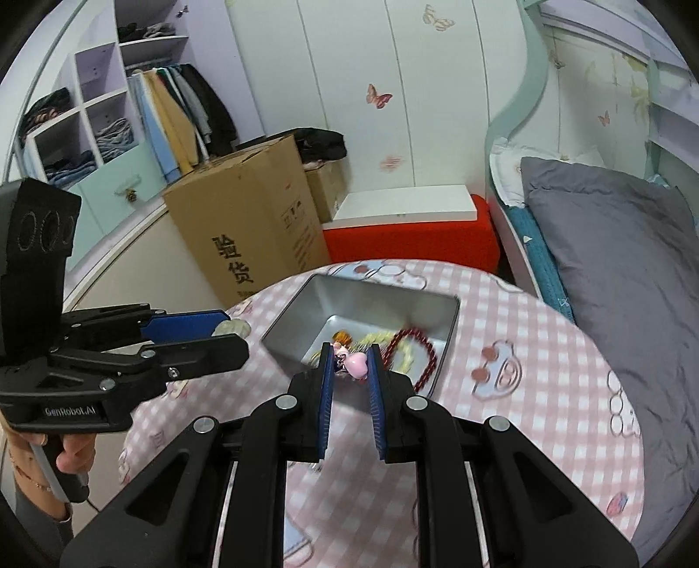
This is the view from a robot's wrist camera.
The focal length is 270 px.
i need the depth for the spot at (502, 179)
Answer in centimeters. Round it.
97 centimeters.
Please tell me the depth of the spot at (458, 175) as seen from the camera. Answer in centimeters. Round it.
121 centimeters.
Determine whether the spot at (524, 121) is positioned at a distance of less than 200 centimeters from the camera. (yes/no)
Yes.
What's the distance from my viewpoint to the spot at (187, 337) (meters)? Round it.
0.14 meters.
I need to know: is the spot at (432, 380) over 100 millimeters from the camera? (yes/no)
Yes.
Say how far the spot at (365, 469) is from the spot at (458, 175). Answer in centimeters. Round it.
135 centimeters.
